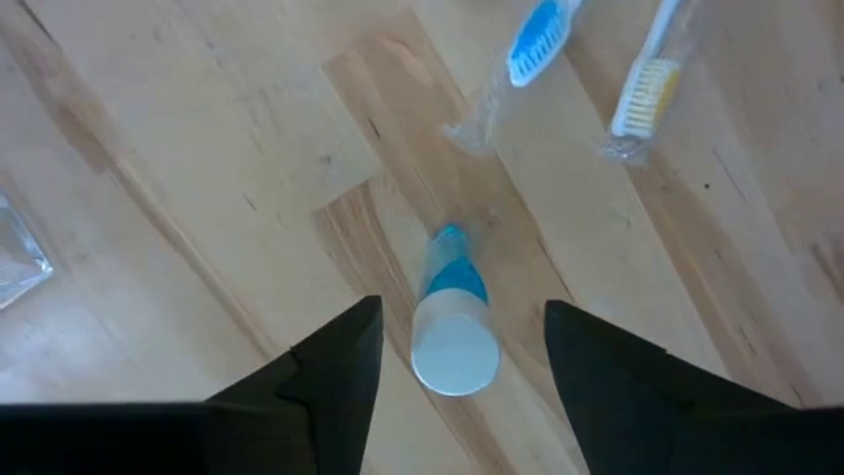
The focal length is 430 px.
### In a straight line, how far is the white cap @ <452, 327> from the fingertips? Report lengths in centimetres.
0.6 cm.

